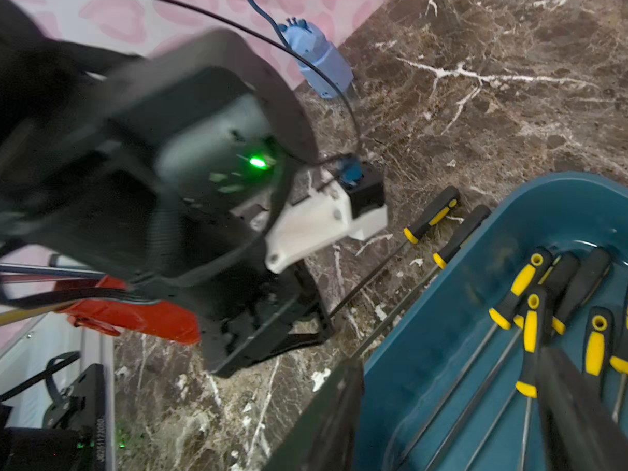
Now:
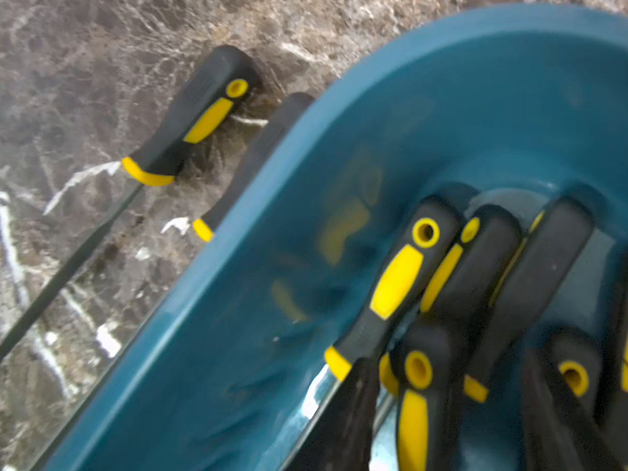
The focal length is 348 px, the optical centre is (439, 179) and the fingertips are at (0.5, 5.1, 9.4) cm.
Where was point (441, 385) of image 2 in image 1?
[543, 307]
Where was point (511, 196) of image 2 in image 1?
[575, 249]
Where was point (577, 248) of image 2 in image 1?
[605, 266]
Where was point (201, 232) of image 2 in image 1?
[437, 259]
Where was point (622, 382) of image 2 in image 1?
[626, 324]
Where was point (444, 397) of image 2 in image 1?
[544, 312]
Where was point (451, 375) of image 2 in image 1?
[547, 305]
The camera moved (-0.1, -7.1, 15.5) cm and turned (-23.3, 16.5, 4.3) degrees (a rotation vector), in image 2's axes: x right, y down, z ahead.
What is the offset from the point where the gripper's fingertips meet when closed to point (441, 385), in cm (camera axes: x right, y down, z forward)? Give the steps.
Same point in image 1: (543, 307)
Lens distortion: small
Without the rotation = (543, 307) rotated by (23.3, -16.5, -4.3) degrees = (439, 154)
Parallax in y = 154 - 385 = -231 px
Pixels from centre = 154 - 179 = -25 px
Depth = (focal length * move down - pixels from centre * move ahead) / parallax = (348 * (-7.1) - (-25) * 15.5) / (-231) = (-2470.8 - (-387.5)) / (-231) = -2083.3 / (-231) = 9.0 cm
Right of the camera: about 0.1 cm
Down from the camera: about 5.0 cm
Offset = (right, down, depth) - fingertips = (0.1, 5.0, 9.0) - (0.5, 5.1, 9.4) = (-0.4, -0.1, -0.4) cm
Would closing now pinch that exact spot? yes
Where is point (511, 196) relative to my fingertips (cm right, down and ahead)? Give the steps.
Same point in image 1: (575, 249)
Lens distortion: small, but non-square pixels can throw off triangulation
Depth by eye: about 11.4 cm
Right of the camera = (x - centre x) * depth / focal length = (511 - 439) * 11.4 / 348 = 2.4 cm
Down from the camera = (y - centre y) * depth / focal length = (196 - 179) * 11.4 / 348 = 0.6 cm
Offset = (right, down, depth) - fingertips = (2.4, 0.6, 11.4) - (0.5, 5.1, 9.4) = (1.9, -4.5, 2.0) cm
Would closing now pinch that exact spot? no
